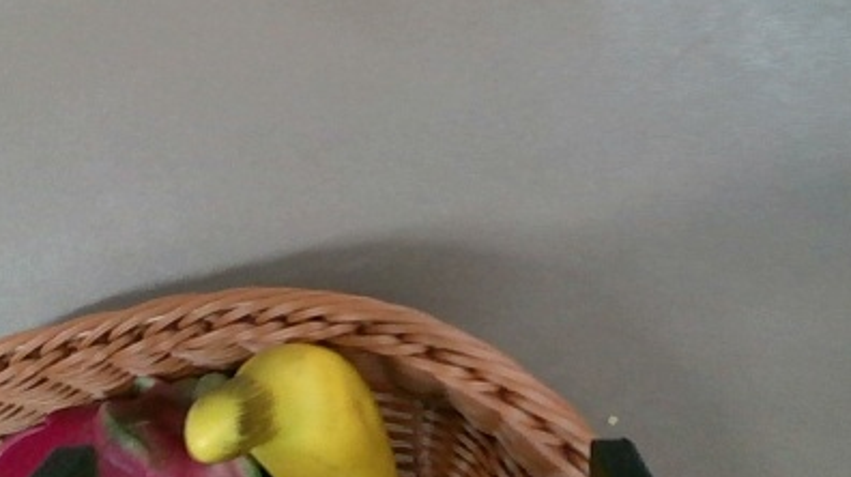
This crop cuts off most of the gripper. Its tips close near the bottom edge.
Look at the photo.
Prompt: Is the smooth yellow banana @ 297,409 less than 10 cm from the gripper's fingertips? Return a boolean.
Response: True

